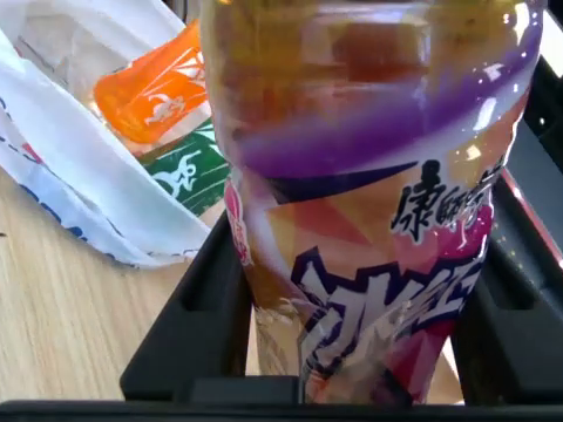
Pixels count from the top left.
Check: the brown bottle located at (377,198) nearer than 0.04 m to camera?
nope
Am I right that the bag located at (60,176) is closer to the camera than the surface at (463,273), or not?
nope
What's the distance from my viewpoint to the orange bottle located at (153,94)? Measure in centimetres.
It's about 33.8 cm away.
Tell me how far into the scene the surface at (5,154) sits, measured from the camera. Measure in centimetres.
23.8 cm or so.
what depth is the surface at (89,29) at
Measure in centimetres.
Estimated at 38.7 cm.
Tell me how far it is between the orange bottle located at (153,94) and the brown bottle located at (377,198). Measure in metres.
Estimated: 0.319 m.
